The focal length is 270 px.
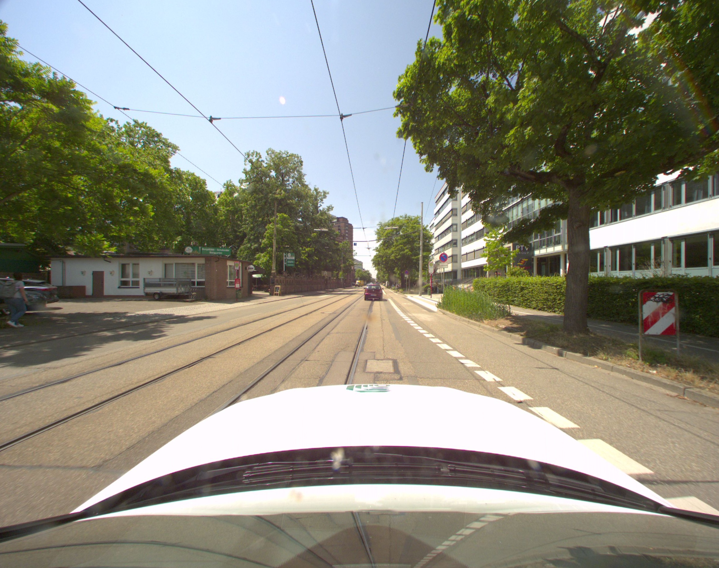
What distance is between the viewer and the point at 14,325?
844cm

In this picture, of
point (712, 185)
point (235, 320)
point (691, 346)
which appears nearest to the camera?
point (691, 346)

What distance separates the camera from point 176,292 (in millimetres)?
18791

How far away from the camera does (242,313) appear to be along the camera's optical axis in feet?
44.1

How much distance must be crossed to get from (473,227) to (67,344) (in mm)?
48826

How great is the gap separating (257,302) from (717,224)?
2683cm

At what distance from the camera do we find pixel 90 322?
9.77 metres

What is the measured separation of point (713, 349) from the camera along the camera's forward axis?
5.87 meters

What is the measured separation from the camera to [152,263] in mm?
20597

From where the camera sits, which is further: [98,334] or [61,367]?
[98,334]

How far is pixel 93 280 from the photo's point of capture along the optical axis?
20.8m

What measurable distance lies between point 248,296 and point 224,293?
15.0ft

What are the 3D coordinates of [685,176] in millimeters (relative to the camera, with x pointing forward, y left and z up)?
(4859, -5802, 1886)

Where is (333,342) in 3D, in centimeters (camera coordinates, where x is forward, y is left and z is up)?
(704, 82, -155)

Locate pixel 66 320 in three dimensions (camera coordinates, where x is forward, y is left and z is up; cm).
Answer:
(996, 1105, -140)

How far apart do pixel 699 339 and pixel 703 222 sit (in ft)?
39.9

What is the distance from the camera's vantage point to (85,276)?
68.7 ft

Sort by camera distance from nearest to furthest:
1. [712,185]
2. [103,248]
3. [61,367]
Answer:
[61,367] → [103,248] → [712,185]

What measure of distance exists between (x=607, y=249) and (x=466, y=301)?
48.1 ft

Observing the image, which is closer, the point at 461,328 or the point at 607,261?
the point at 461,328

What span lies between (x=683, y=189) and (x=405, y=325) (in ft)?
58.4

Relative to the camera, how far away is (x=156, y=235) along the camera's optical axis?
32.9 meters

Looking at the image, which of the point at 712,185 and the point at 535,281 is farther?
the point at 712,185
